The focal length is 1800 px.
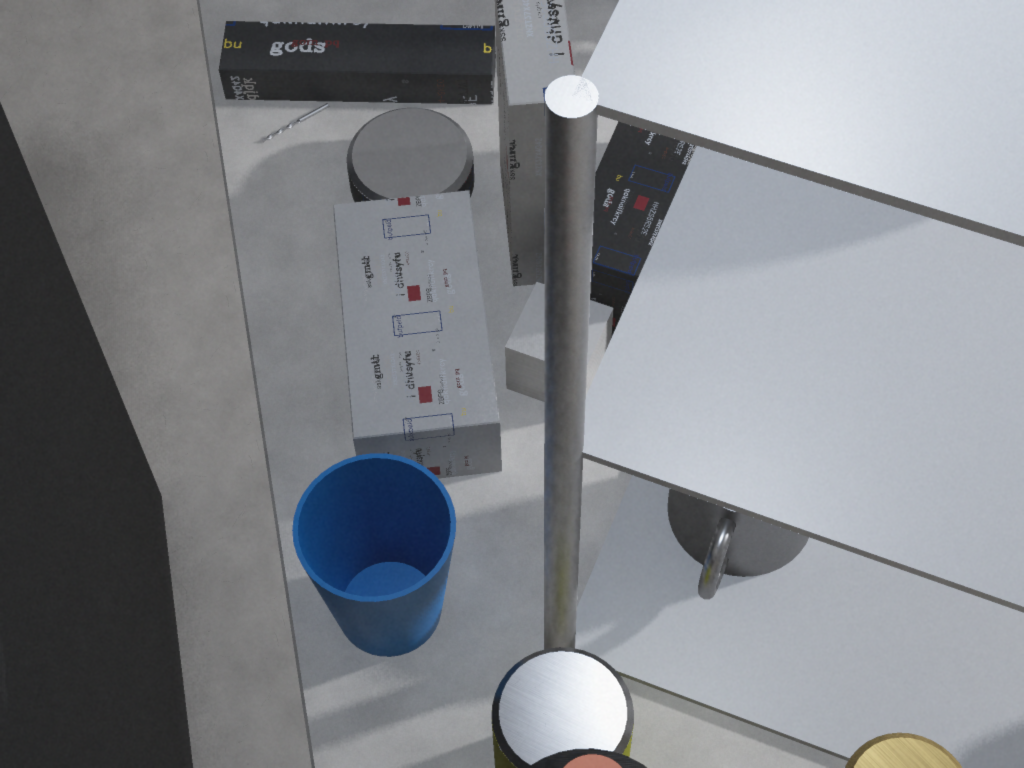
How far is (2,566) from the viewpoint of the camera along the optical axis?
1.197 metres

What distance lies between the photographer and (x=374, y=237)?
113.7cm

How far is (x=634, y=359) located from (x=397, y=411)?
24.8cm

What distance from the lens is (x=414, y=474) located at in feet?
3.299

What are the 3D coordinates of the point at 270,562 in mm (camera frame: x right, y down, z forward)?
(-285, 210, 2125)

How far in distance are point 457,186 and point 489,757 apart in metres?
0.382

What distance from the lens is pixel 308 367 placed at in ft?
3.821

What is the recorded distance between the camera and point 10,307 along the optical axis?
55.04 inches

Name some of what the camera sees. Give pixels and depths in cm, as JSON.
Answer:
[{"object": "box", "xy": [417, 333], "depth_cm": 110.1}, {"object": "cup", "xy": [378, 549], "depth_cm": 107.8}]

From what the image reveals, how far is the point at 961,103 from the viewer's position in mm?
614

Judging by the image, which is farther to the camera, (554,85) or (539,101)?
(539,101)

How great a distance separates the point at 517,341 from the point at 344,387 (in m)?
0.123

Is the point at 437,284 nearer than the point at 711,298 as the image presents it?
No

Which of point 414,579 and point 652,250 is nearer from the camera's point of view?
point 652,250

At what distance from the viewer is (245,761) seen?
200.4cm

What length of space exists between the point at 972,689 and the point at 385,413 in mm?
378

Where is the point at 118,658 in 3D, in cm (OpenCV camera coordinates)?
(-35.3, 24.6, 161.5)

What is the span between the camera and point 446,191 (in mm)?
1191
